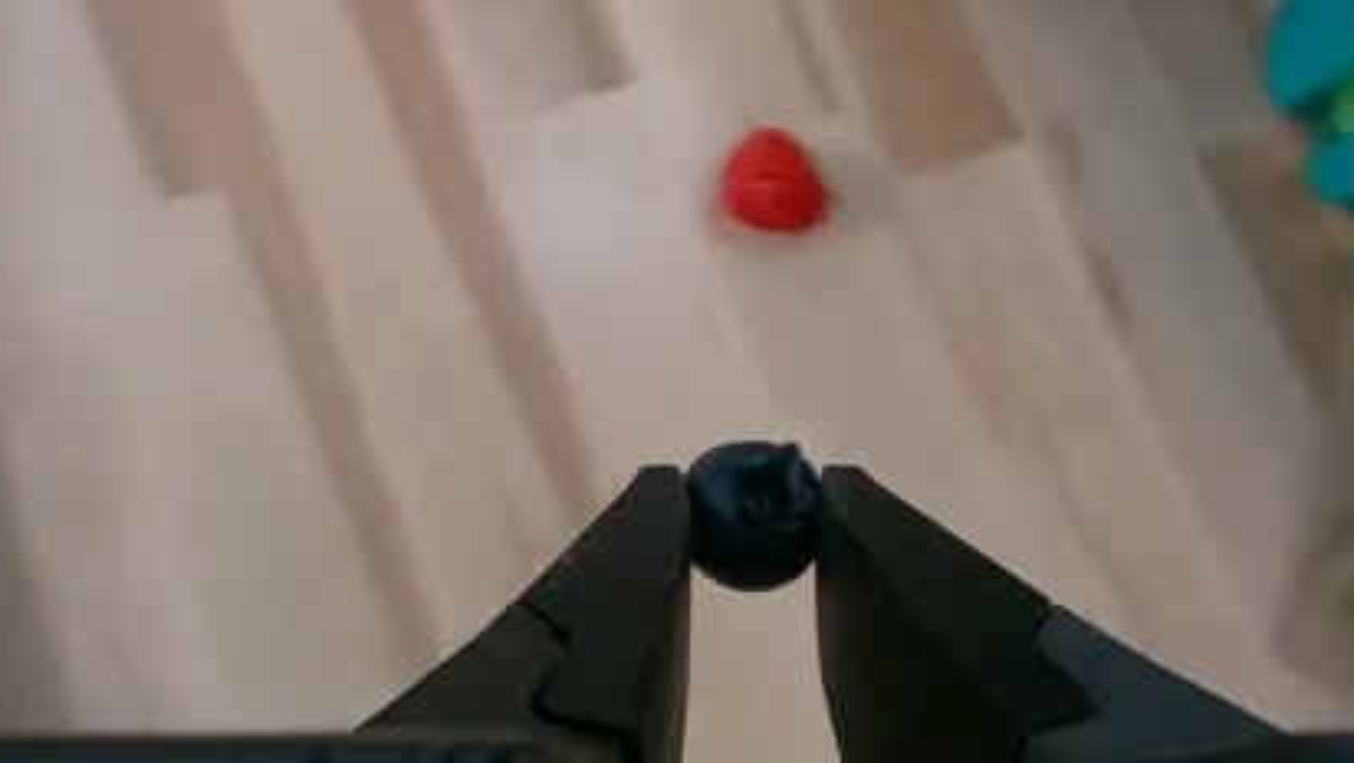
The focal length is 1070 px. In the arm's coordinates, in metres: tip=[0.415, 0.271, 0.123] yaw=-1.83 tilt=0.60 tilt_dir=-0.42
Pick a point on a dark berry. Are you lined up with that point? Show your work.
Dark berry: at (754, 517)
Where the gripper would land, going straight down: (769, 524)
Offset right in the picture ≈ -0.003 m
Offset up in the picture ≈ 0.000 m
Picture right, in the arm's axes = (cos(yaw), sin(yaw)) = (cos(-1.83), sin(-1.83)) = (-0.256, -0.967)
Picture up, in the arm's axes = (-sin(yaw), cos(yaw)) = (0.967, -0.256)
Move = offset right × picture right + offset up × picture up = -0.003 × (-0.256, -0.967) + 0.000 × (0.967, -0.256) = (0.001, 0.003) m
Target = tip + move = (0.415, 0.271) + (0.001, 0.003) = (0.416, 0.274) m
Length of the move = √(0.001² + 0.003²) = 0.003 m
Lined up (within 0.02 m)? 0.003 < 0.02, so yes
